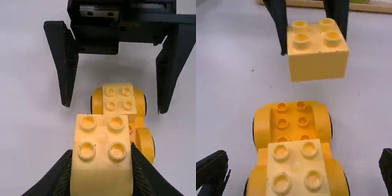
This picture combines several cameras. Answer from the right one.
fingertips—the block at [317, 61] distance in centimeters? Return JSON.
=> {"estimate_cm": 5.6}
